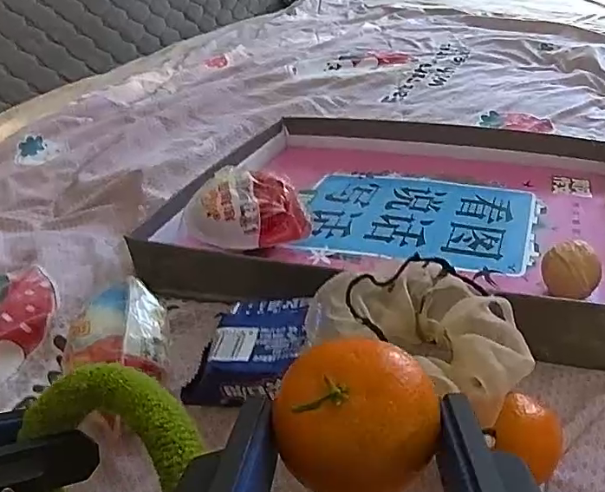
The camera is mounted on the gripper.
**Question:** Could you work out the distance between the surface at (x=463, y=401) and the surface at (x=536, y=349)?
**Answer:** 0.149 metres

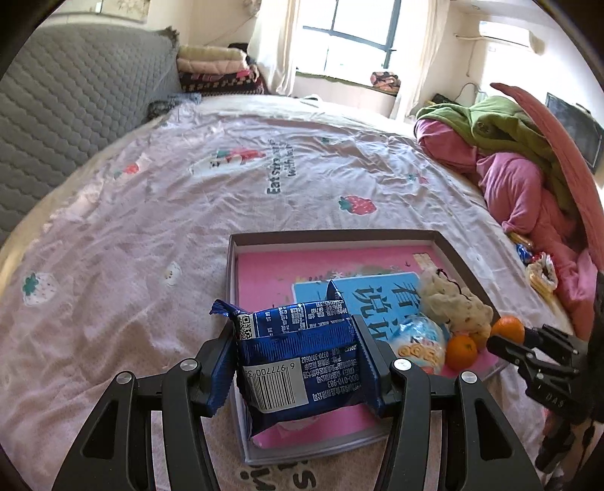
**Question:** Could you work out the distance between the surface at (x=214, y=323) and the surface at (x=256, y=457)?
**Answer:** 0.128 metres

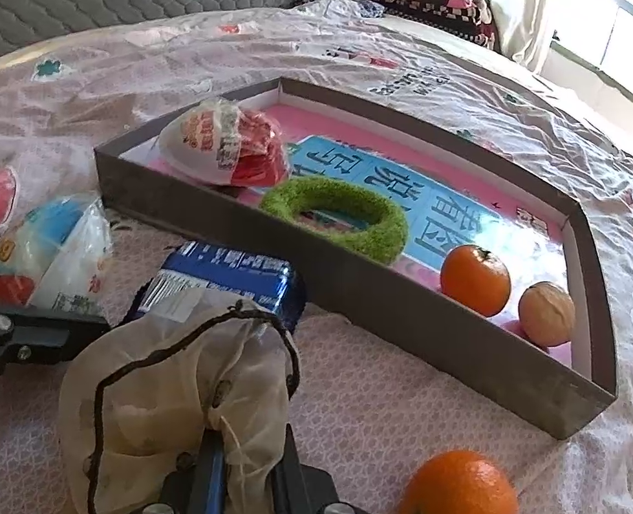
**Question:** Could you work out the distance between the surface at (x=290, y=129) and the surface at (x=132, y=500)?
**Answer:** 0.311 metres

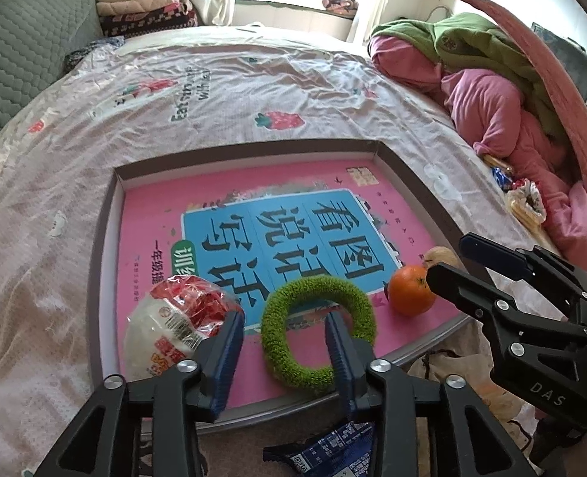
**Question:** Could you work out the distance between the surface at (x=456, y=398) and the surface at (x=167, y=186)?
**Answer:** 0.264 metres

